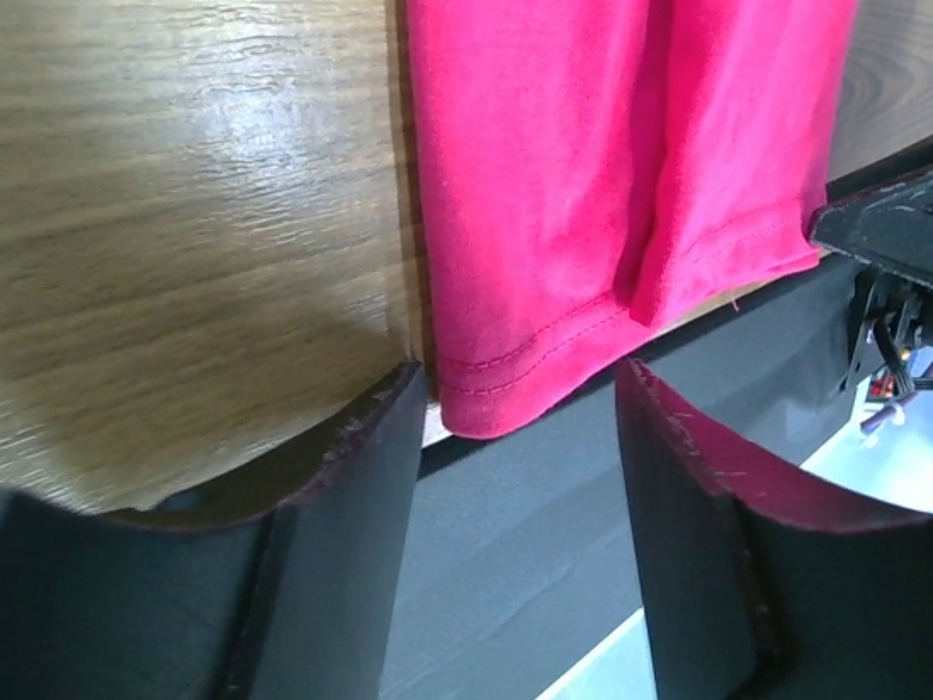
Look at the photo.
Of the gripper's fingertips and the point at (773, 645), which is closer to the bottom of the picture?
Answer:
The point at (773, 645)
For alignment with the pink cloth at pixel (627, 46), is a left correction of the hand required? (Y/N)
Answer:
N
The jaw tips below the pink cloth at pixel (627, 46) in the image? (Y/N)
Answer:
Y
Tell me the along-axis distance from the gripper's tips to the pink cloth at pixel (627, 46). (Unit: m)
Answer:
Around 0.065 m
